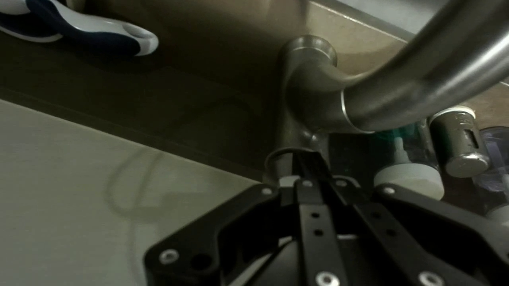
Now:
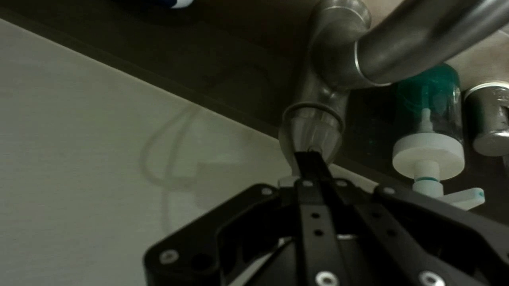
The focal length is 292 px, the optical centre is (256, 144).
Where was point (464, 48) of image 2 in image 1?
[460, 100]
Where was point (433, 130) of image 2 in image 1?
[409, 160]
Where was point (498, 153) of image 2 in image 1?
[468, 174]
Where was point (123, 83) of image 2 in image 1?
[85, 137]
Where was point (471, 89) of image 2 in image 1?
[435, 115]
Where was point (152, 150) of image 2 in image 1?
[122, 209]
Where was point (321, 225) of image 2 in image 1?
on the gripper
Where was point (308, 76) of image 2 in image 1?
[286, 119]
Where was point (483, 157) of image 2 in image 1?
[455, 178]
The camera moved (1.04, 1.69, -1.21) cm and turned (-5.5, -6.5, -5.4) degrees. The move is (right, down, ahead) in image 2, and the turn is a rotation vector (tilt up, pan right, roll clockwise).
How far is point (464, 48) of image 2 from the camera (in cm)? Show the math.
In image 1: (460, 100)
Lens distortion: small
Corrected for the turn = (460, 100) rotated by (5.5, 6.5, 5.4) degrees = (523, 89)
Shift in x = 523 - 464 = 59 px
Pixels from centre = 523 - 256 = 267 px
Depth = (focal length × move right - pixels from centre × move ahead) / shift = (292 × 1.04 - 267 × (-1.21)) / 59 = (303.68 - (-323.07)) / 59 = 626.75 / 59 = 10.6 cm
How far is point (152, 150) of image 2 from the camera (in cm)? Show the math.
In image 1: (122, 209)
Lens distortion: small
Corrected for the turn = (122, 209) rotated by (5.5, 6.5, 5.4) degrees = (158, 167)
Shift in y = 167 - 150 = 17 px
Pixels from centre = 167 - 144 = 23 px
Depth = (focal length × move down - pixels from centre × move ahead) / shift = (292 × 1.69 - 23 × (-1.21)) / 17 = (493.48 - (-27.83)) / 17 = 521.31 / 17 = 30.7 cm
